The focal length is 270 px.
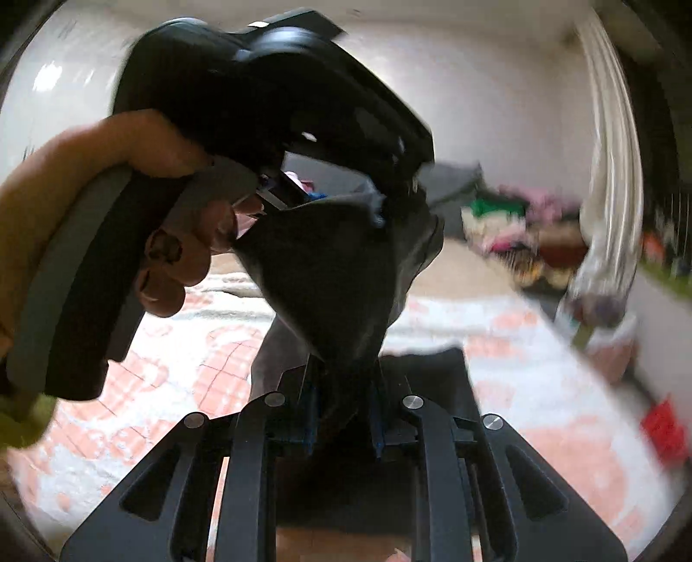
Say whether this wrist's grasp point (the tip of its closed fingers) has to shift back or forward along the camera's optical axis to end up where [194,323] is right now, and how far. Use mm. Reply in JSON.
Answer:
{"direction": "forward", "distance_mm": 323}

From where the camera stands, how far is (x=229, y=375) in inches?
12.98

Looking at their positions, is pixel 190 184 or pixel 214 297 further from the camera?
pixel 214 297

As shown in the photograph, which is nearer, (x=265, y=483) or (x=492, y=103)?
(x=265, y=483)

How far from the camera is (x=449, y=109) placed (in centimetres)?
180.4

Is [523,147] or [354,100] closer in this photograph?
[354,100]

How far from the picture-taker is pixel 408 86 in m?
1.817

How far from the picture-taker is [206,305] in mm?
524

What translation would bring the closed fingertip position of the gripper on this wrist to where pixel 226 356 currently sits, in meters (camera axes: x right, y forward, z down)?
(-0.182, 0.241, 0.072)

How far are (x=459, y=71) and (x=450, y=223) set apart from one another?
4.961 feet

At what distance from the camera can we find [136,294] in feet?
0.194

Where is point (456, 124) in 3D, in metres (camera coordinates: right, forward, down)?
(0.958, 1.831, -1.377)

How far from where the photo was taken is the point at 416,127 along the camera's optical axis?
0.258 ft

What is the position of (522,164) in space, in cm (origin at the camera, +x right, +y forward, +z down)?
(156.1, 177.1, -105.6)

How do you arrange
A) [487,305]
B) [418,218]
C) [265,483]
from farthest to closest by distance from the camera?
[487,305] > [418,218] > [265,483]

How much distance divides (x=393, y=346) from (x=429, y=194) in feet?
5.733

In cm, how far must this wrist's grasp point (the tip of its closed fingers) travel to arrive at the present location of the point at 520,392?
35.1

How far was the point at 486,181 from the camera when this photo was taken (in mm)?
1889

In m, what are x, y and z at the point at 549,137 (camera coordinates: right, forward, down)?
(1.917, 1.633, -1.386)

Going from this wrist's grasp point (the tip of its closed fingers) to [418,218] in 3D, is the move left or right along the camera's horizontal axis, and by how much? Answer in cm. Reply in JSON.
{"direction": "right", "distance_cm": 3.8}

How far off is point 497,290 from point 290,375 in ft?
2.959

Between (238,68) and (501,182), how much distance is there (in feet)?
7.923

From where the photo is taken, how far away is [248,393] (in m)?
0.302

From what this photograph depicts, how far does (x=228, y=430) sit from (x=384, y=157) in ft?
0.358

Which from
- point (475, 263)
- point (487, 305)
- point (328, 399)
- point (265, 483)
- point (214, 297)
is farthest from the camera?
point (475, 263)

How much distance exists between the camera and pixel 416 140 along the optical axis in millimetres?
83

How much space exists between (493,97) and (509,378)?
2515 mm
